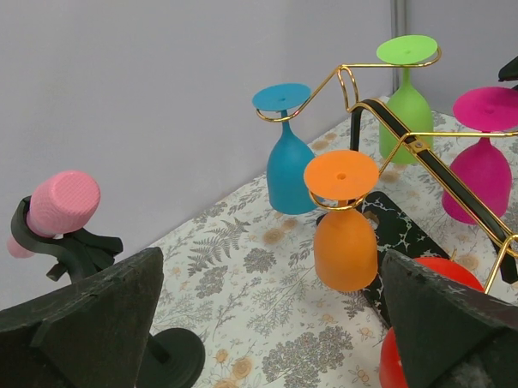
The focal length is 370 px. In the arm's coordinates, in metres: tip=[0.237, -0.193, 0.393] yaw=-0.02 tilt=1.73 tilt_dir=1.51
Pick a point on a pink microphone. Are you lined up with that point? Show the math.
Pink microphone: at (67, 197)
Spot straight below the gripper: below the picture
Gap right in the picture ≈ -0.159 m
Gap up in the picture ≈ 0.108 m
Picture right, in the arm's axes = (cos(yaw), sin(yaw)) = (cos(-0.02), sin(-0.02)) = (1.000, -0.020)
Picture up, in the arm's axes = (-sin(yaw), cos(yaw)) = (0.020, 1.000)
Move = gap right × picture right + gap up × picture up = -0.159 × (1.000, -0.020) + 0.108 × (0.020, 1.000) = (-0.157, 0.111) m
Goal = tip + move = (0.237, -0.193) + (-0.157, 0.111) = (0.080, -0.082) m
Distance to move = √((-0.157)² + 0.111²) = 0.192 m
Lined up (within 0.02 m)? 0.192 ≥ 0.02, so no
